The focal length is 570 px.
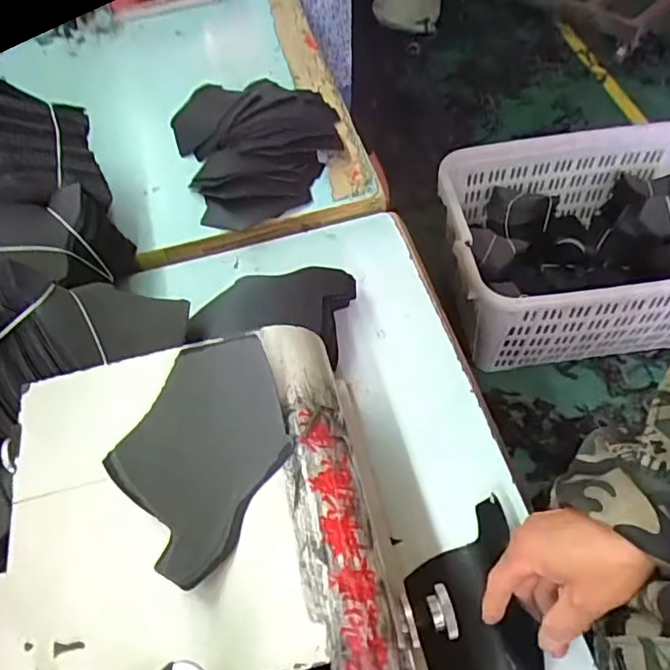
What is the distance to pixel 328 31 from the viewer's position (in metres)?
1.00

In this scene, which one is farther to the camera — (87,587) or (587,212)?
(587,212)

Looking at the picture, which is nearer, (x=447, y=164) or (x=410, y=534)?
(x=410, y=534)

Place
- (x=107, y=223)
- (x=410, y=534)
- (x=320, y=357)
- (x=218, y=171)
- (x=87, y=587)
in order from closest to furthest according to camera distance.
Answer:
(x=87, y=587) → (x=320, y=357) → (x=410, y=534) → (x=107, y=223) → (x=218, y=171)

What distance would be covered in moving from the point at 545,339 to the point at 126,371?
1074 millimetres

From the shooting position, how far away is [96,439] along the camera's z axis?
0.38 meters

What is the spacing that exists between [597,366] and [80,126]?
1.25 m

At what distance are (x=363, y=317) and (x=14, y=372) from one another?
1.052ft

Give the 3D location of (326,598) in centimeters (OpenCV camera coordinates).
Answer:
(-0.5, 14.7, 31.9)

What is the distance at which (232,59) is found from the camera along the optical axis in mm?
887

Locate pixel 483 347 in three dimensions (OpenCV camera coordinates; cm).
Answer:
(35.7, 2.9, 137.2)

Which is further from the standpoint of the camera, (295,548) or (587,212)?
(587,212)

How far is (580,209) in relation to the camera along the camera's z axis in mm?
1570

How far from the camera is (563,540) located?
363 mm

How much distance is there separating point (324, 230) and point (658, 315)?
929 mm

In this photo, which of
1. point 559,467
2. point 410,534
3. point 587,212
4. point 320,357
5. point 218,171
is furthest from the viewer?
point 587,212

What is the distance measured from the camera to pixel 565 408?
1.36 meters

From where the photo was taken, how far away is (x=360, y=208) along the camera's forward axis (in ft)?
2.21

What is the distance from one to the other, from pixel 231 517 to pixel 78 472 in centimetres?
10.7

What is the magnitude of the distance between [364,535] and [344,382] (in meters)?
0.21

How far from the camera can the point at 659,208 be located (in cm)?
137.3

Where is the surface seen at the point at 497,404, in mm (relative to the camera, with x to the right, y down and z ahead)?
(393, 168, 1383)

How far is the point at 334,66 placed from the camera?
41.91 inches
